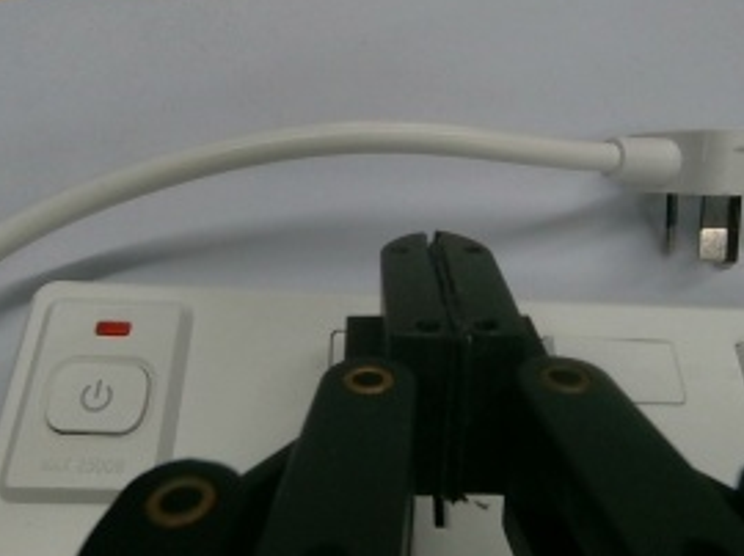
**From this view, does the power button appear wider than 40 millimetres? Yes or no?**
no

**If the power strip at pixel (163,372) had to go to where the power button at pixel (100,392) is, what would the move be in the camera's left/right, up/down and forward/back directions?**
left by 11 millimetres, down by 3 millimetres and back by 3 millimetres

